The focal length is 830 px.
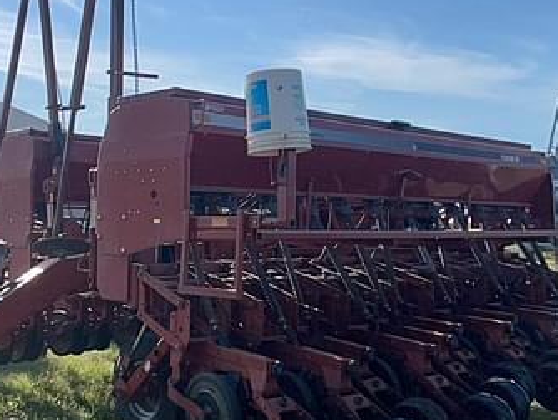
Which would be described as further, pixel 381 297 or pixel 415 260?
pixel 415 260

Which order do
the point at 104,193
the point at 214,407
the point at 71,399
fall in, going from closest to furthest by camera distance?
1. the point at 214,407
2. the point at 104,193
3. the point at 71,399

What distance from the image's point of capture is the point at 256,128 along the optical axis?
14.9 ft

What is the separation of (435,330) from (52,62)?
4.54 m

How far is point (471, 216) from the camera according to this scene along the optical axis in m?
7.87

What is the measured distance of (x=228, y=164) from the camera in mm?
5822

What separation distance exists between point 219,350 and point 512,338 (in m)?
2.51

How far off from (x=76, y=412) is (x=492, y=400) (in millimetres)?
3126

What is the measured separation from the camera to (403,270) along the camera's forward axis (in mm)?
6386

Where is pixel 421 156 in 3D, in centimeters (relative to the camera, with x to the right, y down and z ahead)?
(117, -44, 702)

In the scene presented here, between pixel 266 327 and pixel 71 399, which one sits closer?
pixel 266 327

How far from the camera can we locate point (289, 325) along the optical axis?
5.14 metres

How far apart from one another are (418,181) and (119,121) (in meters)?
2.83

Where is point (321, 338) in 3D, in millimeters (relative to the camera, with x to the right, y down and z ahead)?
(255, 787, 5169)

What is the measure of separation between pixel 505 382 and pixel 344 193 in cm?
211

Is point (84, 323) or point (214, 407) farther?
point (84, 323)

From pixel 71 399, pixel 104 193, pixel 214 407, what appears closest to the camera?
pixel 214 407

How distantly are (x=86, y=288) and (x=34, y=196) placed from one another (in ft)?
5.58

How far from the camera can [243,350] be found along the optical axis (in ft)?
15.7

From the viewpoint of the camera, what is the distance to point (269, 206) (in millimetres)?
6373

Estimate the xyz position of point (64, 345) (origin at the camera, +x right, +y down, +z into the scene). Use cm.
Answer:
(-169, 107, 645)

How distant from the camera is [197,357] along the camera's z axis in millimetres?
4848

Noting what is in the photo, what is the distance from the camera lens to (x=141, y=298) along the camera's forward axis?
5.22 meters
